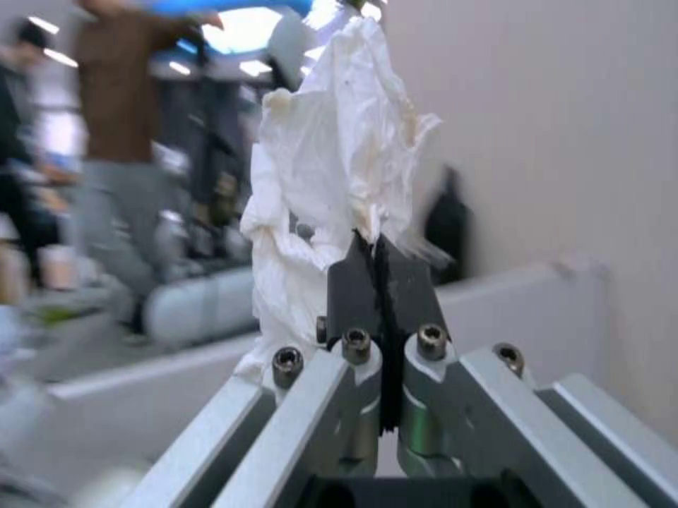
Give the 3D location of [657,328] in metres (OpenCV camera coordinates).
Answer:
(0.765, 0.134, 0.830)

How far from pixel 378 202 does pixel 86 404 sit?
1.730 ft

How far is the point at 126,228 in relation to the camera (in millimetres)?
1847

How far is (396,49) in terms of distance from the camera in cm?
171.8

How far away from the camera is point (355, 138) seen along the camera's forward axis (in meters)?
0.138

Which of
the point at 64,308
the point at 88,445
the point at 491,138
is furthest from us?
the point at 64,308

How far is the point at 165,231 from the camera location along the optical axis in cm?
203.3

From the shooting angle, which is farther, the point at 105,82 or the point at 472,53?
the point at 105,82

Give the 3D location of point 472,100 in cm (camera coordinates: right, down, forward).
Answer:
(49.6, -43.5, 129.2)

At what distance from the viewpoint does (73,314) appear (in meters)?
2.435

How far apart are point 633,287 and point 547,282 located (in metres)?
0.251

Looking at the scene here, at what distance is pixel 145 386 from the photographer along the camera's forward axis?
50.2cm

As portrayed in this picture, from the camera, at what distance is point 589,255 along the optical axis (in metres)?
0.953

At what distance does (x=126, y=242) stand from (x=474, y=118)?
1786 millimetres

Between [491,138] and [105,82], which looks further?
[105,82]

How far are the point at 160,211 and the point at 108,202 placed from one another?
28.0cm

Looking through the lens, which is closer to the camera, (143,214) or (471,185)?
(471,185)

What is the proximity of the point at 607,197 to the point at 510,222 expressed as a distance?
1.033ft

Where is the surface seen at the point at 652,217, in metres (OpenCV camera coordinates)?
(0.737, -0.065, 0.810)

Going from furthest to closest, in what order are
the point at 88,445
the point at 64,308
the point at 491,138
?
1. the point at 64,308
2. the point at 491,138
3. the point at 88,445

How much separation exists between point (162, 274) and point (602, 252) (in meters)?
2.082

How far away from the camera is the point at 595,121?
0.899m

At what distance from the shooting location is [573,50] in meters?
0.930
